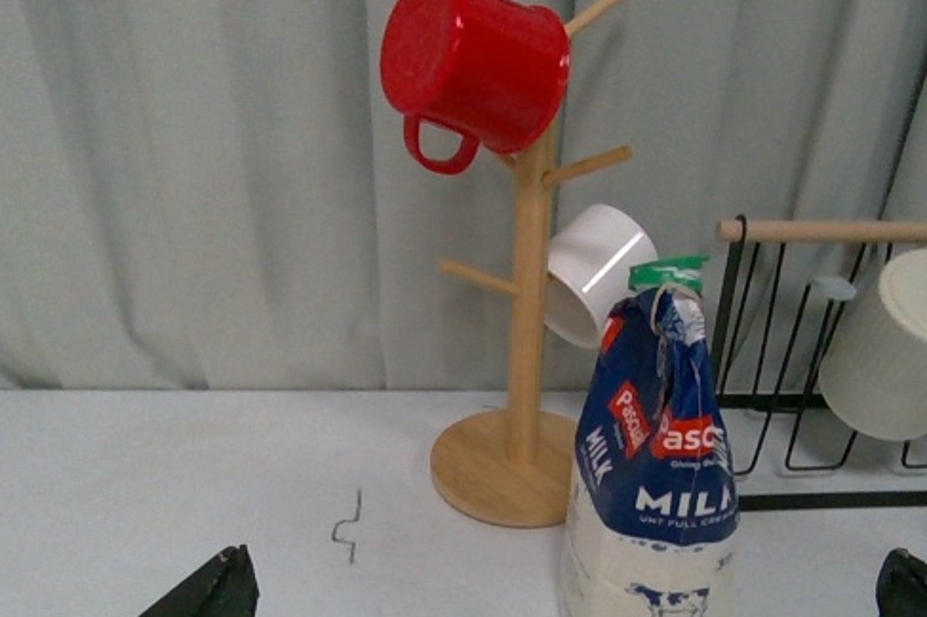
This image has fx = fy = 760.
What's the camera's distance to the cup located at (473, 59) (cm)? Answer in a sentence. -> Relative to the camera, the cup located at (473, 59) sits at a depth of 34.2 centimetres.
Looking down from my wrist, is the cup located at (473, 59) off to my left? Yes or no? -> Yes.
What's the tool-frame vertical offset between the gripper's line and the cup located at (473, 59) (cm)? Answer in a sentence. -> From the hand camera's perspective, the cup located at (473, 59) is offset from the gripper centerline by 2.9 centimetres up.
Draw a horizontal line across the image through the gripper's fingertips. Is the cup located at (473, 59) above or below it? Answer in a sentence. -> In the image, the cup located at (473, 59) is above the gripper's fingertips.
